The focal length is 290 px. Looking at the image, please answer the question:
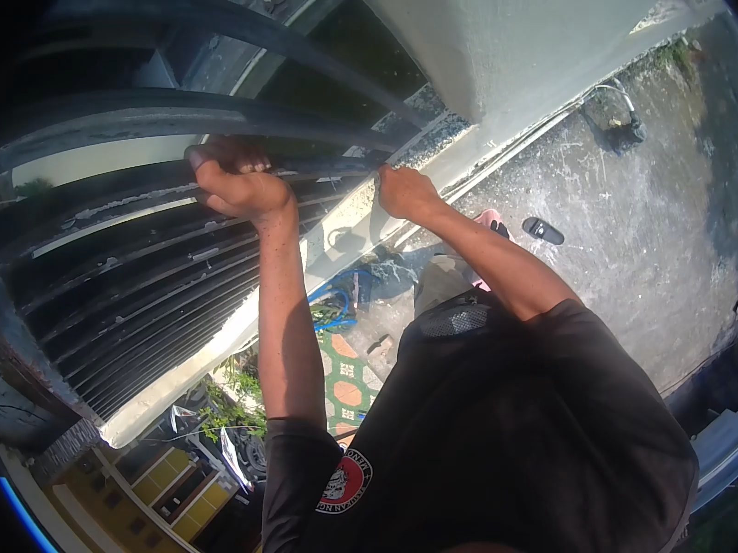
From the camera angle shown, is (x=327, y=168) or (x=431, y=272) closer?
(x=327, y=168)

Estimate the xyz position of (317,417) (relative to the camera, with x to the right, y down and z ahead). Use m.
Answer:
(-0.067, 0.177, 0.324)

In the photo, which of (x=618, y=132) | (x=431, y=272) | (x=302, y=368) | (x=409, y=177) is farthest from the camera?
(x=618, y=132)

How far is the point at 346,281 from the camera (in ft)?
6.80

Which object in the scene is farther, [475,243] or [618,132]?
[618,132]

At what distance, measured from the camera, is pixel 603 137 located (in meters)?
1.07

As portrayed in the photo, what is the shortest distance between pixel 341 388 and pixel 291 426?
2.41 meters

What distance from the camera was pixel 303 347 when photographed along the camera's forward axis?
30.4 centimetres

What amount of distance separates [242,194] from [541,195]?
1665mm

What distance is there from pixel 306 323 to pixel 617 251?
6.319 ft

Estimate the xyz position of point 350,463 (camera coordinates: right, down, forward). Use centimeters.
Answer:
(-2.2, 18.5, 23.8)

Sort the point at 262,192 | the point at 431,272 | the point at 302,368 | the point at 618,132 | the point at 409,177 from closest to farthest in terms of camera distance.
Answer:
1. the point at 262,192
2. the point at 302,368
3. the point at 409,177
4. the point at 431,272
5. the point at 618,132

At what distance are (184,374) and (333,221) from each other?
76.5 centimetres

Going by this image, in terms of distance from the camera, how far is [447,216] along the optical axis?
0.35 metres

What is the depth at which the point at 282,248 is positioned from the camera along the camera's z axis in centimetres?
26.8

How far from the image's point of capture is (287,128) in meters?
0.21

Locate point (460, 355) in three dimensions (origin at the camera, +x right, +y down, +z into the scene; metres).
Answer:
(0.114, 0.100, 0.335)

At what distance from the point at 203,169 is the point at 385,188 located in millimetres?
283

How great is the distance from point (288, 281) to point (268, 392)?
0.14 m

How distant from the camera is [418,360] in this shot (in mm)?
359

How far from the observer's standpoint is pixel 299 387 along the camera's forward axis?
0.30 meters

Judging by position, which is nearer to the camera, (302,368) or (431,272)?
(302,368)

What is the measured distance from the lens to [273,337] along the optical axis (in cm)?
28.9
